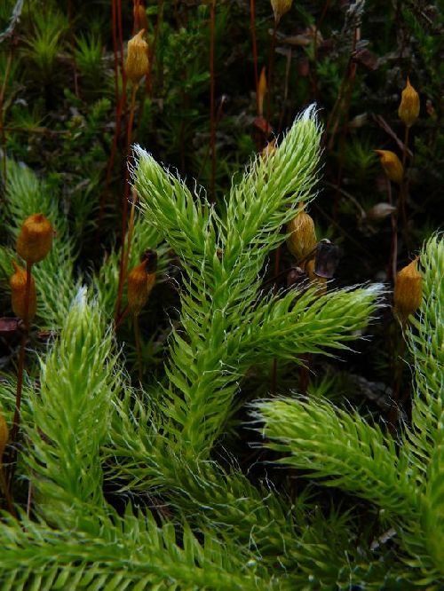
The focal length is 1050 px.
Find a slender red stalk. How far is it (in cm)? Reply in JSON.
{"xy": [125, 205], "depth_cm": 15.4}
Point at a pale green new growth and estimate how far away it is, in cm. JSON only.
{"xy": [235, 281], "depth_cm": 13.5}
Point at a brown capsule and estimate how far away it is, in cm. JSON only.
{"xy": [408, 291], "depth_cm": 13.1}
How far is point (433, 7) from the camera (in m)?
0.181
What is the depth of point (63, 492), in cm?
11.5
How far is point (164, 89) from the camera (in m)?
0.192
